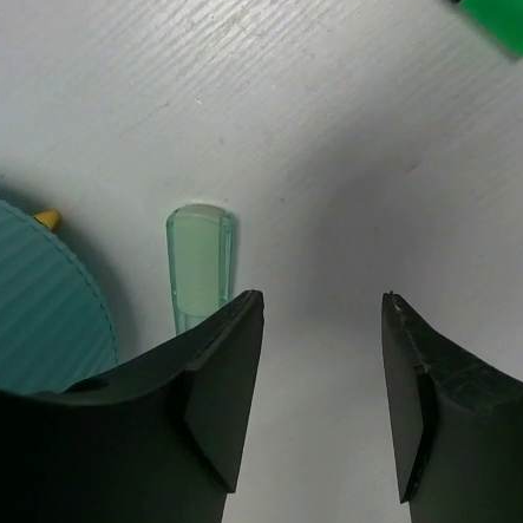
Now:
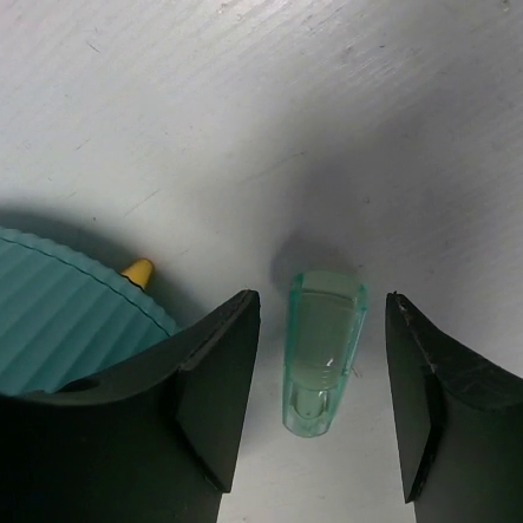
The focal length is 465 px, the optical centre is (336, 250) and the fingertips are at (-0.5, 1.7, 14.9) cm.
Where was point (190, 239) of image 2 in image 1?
[87, 186]
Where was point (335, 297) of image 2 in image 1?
[202, 223]
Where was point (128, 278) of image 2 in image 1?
[40, 222]
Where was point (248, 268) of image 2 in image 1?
[137, 210]
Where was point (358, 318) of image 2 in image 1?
[224, 240]
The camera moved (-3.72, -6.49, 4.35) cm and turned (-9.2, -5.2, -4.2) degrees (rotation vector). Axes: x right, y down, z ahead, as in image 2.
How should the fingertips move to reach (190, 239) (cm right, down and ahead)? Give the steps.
Match in image 1: (87, 186)
Lens distortion: small
Without the rotation = (87, 186) rotated by (9.2, 5.2, 4.2) degrees = (139, 95)
Parallax in y = 95 - 239 = -144 px
Pixels from centre = 95 - 250 = -155 px
Depth = (focal length * move down - pixels from centre * move ahead) / parallax = (465 * (-6.49) - (-155) * 4.35) / (-144) = (-3017.85 - (-674.25)) / (-144) = -2343.6 / (-144) = 16.3 cm
Right of the camera = (x - centre x) * depth / focal length = (190 - 336) * 16.3 / 465 = -5.1 cm
Down from the camera = (y - centre y) * depth / focal length = (239 - 250) * 16.3 / 465 = -0.4 cm
From the fingertips = (right, down, depth) - fingertips = (-5.1, -0.4, 16.3) - (-0.5, 1.7, 14.9) = (-4.6, -2.1, 1.4) cm
Would the fingertips close on that exact spot? no
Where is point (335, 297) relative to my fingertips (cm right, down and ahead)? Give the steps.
Match in image 1: (202, 223)
Lens distortion: small
Without the rotation = (202, 223) rotated by (9.2, 5.2, 4.2) degrees = (249, 140)
Parallax in y = 140 - 297 = -157 px
Pixels from centre = 140 - 250 = -110 px
Depth = (focal length * move down - pixels from centre * move ahead) / parallax = (465 * (-6.49) - (-110) * 4.35) / (-157) = (-3017.85 - (-478.5)) / (-157) = -2539.35 / (-157) = 16.2 cm
Right of the camera = (x - centre x) * depth / focal length = (335 - 336) * 16.2 / 465 = 0.0 cm
Down from the camera = (y - centre y) * depth / focal length = (297 - 250) * 16.2 / 465 = 1.6 cm
From the fingertips = (right, down, depth) - fingertips = (0.0, 1.6, 16.2) - (-0.5, 1.7, 14.9) = (0.5, -0.1, 1.3) cm
Would the fingertips close on that exact spot? maybe
